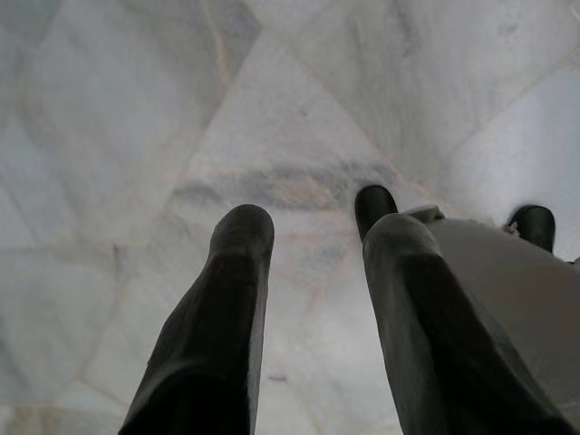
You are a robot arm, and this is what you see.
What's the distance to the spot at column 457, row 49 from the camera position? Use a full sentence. The estimated depth of the spot at column 457, row 49 from the camera is 0.586 meters.
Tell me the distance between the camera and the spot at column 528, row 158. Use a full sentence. Seen from the camera, the spot at column 528, row 158 lies at a depth of 0.598 meters.
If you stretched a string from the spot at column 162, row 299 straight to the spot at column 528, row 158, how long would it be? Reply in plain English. Straight-line distance, the spot at column 162, row 299 to the spot at column 528, row 158: 0.680 meters.
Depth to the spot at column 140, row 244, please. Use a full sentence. The spot at column 140, row 244 appears at a camera distance of 0.676 meters.
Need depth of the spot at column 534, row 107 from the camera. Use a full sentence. The camera sees the spot at column 534, row 107 at a depth of 0.588 meters.
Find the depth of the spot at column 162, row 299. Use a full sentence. The camera is separated from the spot at column 162, row 299 by 0.688 meters.
